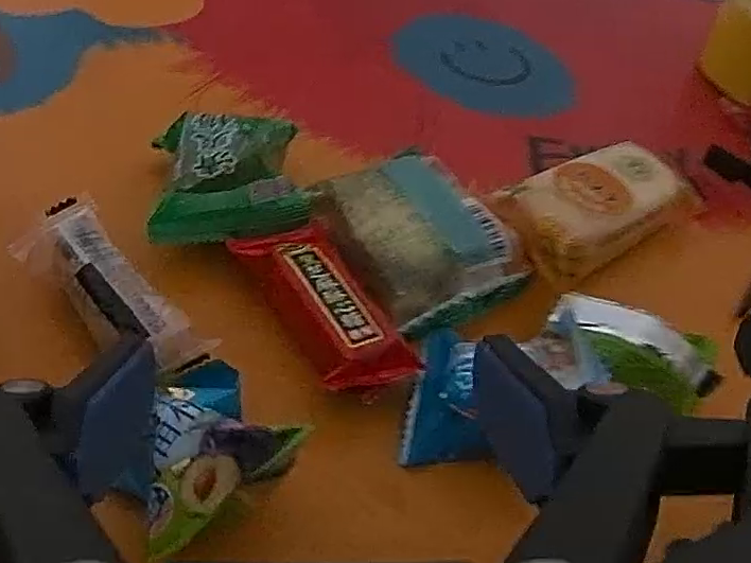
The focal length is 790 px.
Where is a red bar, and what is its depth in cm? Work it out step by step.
Position in the image: (327, 302)
Edge pixels: (287, 334), (358, 282)
Span in pixels = √((358 − 287)² + (334 − 282)²) = 88 px
Actual span ≈ 2.6 cm
Distance from the camera = focal length × actual span ÷ span in pixels = 790 × 2.6 ÷ 88 = 23.3 cm
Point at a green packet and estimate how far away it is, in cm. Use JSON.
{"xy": [221, 175], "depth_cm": 24.8}
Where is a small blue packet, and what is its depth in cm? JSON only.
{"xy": [449, 398], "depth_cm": 21.2}
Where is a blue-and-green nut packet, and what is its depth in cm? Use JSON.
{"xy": [210, 461], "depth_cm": 17.2}
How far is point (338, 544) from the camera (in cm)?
19.0
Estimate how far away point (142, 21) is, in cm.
36.2
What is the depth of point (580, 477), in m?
0.08
